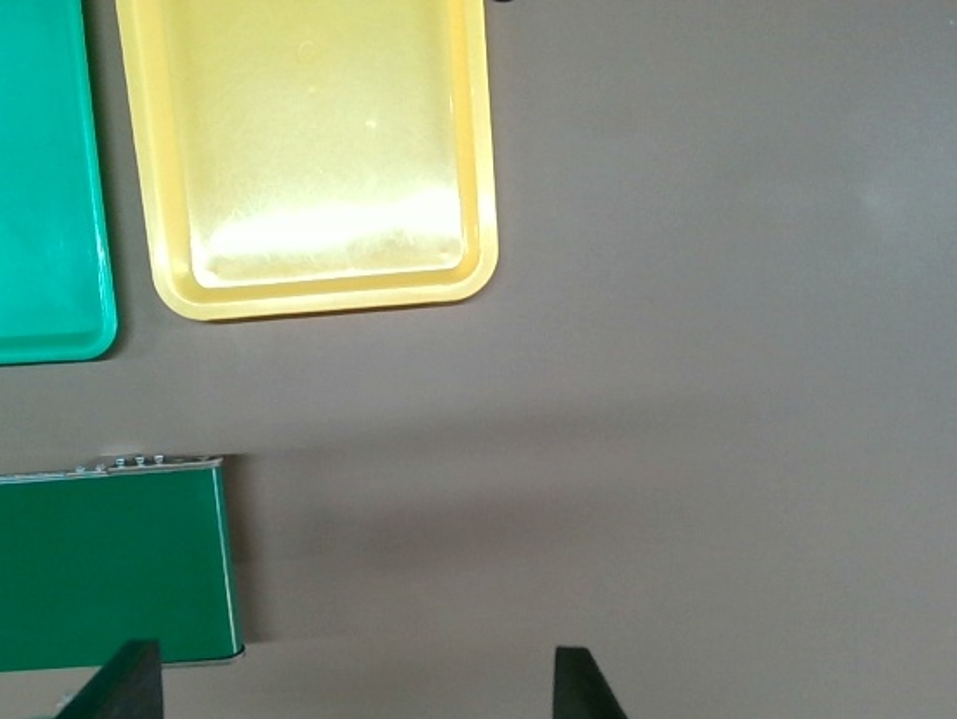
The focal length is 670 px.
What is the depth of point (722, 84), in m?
0.514
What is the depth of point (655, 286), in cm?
53.8
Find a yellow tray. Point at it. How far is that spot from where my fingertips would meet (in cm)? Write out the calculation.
Where the fingertips would meet: pixel (363, 662), depth ≈ 16.4 cm
Yellow tray: pixel (312, 134), depth ≈ 51.9 cm
Forward = object depth − fingertip depth = 51.9 − 16.4 = 35.5 cm
Right of the fingertips ≈ -6.3 cm
Down from the fingertips ≈ -28.1 cm
Total distance = √(forward² + right² + down²) = √(35.5² + (-6.3)² + (-28.1)²) = 45.7 cm
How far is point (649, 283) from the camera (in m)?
0.537
